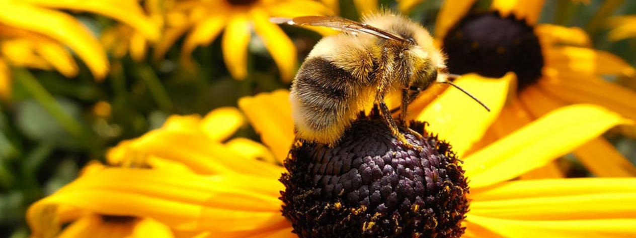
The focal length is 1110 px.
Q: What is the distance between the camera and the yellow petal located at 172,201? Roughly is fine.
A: Close to 4 in.
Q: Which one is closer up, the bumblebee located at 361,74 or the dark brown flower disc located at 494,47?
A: Closer: the bumblebee
